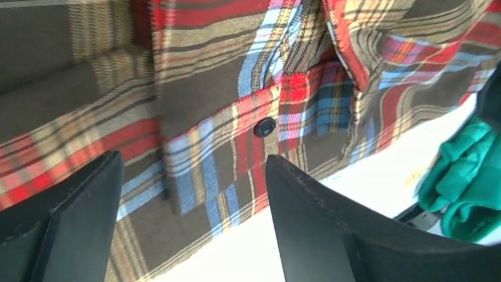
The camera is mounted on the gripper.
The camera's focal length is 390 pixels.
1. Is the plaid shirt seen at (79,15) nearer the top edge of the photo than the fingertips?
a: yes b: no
a
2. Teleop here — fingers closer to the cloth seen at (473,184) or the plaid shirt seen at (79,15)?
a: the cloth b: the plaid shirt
b
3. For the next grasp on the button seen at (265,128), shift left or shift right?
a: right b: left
a
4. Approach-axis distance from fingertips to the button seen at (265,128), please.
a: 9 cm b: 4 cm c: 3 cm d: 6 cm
b
